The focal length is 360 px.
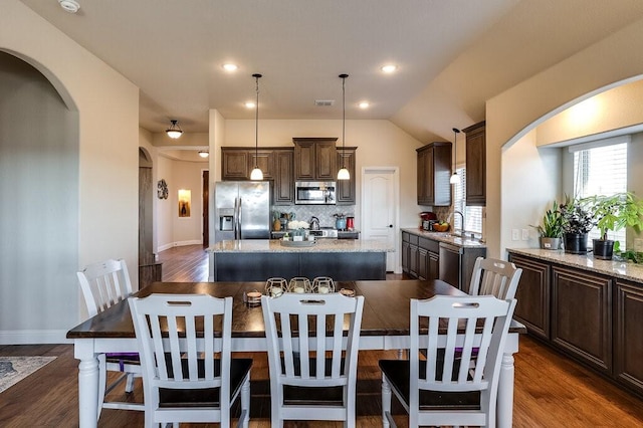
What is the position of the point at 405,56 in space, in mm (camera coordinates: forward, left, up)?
(3814, -901, 1689)

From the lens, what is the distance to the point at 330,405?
1.65 m

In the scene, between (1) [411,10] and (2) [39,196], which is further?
(2) [39,196]

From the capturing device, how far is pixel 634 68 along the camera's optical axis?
2.35 meters

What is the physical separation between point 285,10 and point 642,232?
11.8 feet

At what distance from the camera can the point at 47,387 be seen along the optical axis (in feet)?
8.86

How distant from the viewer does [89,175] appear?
3586 mm

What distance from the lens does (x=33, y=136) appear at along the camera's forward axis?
3541 millimetres

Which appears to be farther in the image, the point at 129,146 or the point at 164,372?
the point at 129,146

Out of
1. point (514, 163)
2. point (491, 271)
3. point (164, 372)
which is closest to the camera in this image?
point (164, 372)

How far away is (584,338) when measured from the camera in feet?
9.80

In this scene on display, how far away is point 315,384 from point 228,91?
14.6 feet

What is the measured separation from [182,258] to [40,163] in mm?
5723

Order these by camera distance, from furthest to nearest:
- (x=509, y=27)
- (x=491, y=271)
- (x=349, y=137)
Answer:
(x=349, y=137) → (x=509, y=27) → (x=491, y=271)

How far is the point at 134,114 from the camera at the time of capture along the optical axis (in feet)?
14.9

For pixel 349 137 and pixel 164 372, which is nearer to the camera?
pixel 164 372

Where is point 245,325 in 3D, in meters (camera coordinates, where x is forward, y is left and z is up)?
(1.79, 0.38, -0.56)

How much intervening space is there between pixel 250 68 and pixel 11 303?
3.48 m

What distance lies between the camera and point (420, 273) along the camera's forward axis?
240 inches

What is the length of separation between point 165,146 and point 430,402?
7686mm

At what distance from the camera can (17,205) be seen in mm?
3518

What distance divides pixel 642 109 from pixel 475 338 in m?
2.53

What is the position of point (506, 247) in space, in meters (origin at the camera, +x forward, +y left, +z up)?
(3.94, -2.06, -0.37)
